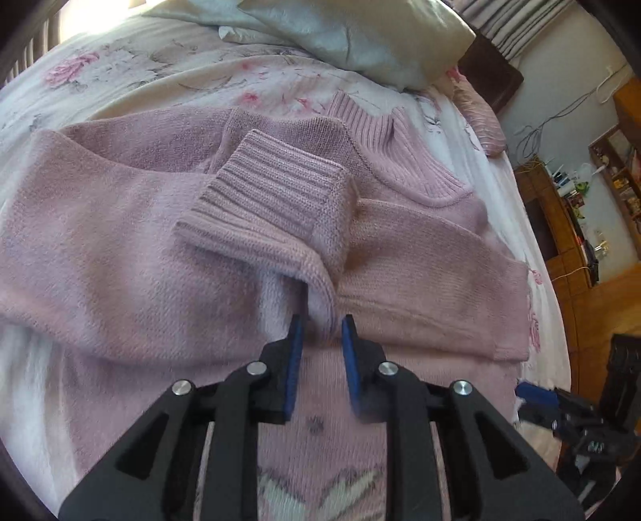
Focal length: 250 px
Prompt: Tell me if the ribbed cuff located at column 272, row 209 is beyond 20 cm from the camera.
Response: no

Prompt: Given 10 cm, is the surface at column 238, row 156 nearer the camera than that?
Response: no

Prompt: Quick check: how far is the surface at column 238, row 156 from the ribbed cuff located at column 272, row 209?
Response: 4.5 cm

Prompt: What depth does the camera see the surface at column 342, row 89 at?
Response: 28.6 cm

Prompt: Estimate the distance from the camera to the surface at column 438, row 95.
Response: 52.8 cm

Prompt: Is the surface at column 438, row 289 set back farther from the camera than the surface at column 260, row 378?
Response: yes

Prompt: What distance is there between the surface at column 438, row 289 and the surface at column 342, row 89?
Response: 29.2 cm

